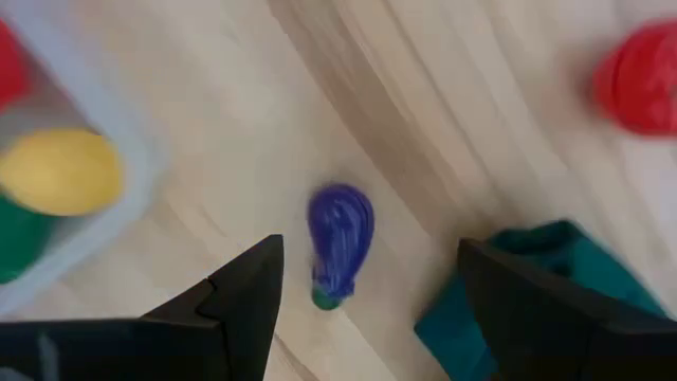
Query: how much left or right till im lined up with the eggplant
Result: Left 10 mm
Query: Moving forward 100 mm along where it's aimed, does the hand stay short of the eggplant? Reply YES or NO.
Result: NO
